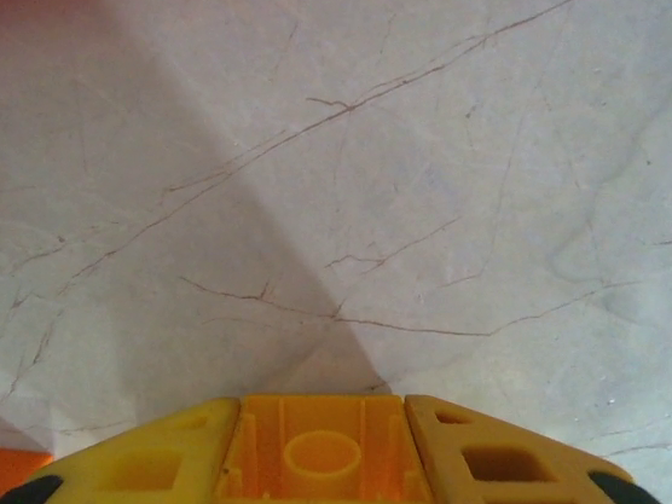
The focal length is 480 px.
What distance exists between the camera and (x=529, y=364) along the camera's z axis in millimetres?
96

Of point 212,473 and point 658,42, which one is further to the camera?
point 658,42

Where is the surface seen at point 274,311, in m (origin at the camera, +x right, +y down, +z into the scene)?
(-0.012, 0.012, 0.093)

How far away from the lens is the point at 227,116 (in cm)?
8.6

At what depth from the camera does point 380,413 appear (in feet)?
0.275

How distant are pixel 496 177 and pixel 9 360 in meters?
0.104

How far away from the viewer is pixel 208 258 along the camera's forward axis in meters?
0.091

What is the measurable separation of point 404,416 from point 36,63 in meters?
0.092

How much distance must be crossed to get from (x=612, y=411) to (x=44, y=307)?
116mm

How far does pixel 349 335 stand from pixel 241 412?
2.5cm

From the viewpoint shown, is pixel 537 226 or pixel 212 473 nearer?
pixel 212 473

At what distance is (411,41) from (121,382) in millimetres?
87

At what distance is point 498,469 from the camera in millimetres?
69

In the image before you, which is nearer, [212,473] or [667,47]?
[212,473]

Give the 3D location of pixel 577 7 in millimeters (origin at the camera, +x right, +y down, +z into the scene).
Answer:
(42, -43, 84)

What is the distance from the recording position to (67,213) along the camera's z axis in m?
0.089

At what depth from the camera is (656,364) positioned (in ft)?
0.315

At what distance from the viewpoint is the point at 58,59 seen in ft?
0.276

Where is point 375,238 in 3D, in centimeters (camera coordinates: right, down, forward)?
(0.7, -0.3, 9.1)

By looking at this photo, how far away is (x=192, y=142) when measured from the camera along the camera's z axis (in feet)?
0.286
